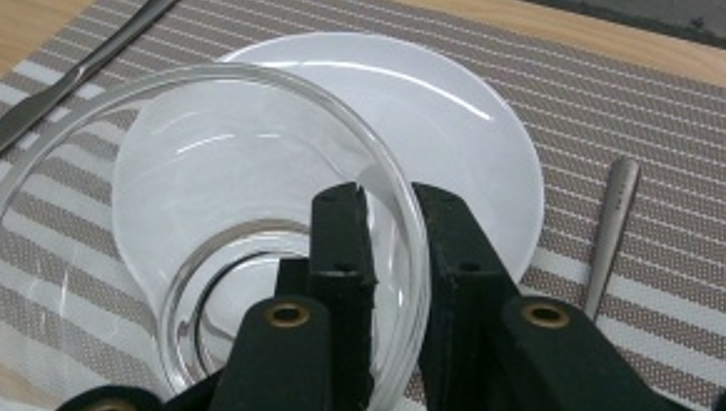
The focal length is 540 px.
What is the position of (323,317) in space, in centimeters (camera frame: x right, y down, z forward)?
(-0.5, 1.5, 7.1)

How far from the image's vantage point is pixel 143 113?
0.462ft

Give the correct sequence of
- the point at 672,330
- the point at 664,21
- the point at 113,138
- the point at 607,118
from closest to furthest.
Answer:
the point at 113,138 → the point at 672,330 → the point at 607,118 → the point at 664,21

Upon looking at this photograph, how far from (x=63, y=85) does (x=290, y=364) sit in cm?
31.1

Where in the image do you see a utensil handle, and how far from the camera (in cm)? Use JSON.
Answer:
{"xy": [612, 220], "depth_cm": 26.4}

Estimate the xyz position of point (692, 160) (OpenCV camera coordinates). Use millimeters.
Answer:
(171, -24, 289)

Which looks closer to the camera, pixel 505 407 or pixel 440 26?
pixel 505 407

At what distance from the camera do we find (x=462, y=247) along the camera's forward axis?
86mm

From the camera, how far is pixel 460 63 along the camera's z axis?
1.079 feet

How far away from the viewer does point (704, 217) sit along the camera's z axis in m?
0.27

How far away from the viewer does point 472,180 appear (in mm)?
269

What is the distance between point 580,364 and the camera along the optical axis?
0.205ft

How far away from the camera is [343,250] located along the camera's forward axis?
8.5cm

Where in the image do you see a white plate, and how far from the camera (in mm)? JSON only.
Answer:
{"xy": [470, 130], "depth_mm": 283}

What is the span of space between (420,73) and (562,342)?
252 mm

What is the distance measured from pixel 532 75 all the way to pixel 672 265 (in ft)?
0.43

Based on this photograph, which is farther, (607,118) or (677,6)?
(677,6)

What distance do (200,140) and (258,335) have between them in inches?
3.95

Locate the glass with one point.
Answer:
(118, 205)

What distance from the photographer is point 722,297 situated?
245 millimetres
